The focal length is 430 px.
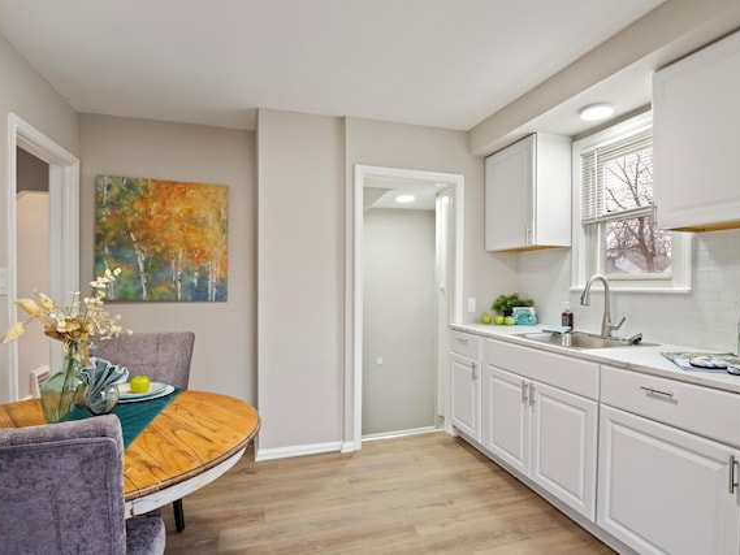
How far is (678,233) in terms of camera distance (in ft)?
7.34

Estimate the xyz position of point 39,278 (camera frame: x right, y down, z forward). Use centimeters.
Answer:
(-341, 1, 458)

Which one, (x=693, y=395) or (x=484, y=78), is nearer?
(x=693, y=395)

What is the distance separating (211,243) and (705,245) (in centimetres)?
320

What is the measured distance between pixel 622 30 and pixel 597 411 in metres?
1.82

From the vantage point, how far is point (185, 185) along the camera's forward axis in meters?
3.41

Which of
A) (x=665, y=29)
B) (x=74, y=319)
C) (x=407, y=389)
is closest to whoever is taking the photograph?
(x=74, y=319)

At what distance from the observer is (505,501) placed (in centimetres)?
246

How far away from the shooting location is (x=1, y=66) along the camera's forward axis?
2213mm

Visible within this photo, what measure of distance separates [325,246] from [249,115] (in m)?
1.12

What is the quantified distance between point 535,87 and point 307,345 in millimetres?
2297

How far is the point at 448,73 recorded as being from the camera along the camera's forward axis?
2.53 m

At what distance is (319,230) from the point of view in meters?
3.21

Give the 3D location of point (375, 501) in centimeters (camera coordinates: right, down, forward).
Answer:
(3, 128, 249)

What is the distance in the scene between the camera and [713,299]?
2.07 metres

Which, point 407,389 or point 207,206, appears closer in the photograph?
point 207,206

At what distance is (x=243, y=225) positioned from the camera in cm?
358

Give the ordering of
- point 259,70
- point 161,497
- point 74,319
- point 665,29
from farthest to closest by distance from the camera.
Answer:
point 259,70, point 665,29, point 74,319, point 161,497

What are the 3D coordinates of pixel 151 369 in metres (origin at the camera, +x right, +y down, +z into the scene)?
(-1.11, 0.47, 2.25)

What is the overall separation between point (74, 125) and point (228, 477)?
271cm

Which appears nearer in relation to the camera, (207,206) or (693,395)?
(693,395)

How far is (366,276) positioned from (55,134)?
319 centimetres

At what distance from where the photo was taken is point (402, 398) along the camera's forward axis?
17.3ft
